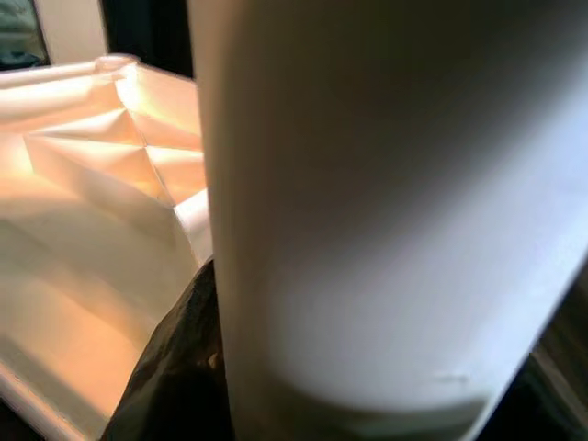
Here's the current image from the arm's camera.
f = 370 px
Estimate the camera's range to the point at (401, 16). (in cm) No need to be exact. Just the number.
4
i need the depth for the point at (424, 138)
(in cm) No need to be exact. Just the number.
4
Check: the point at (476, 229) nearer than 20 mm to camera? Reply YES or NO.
NO
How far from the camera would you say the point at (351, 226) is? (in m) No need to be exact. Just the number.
0.05
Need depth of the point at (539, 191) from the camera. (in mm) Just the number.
43
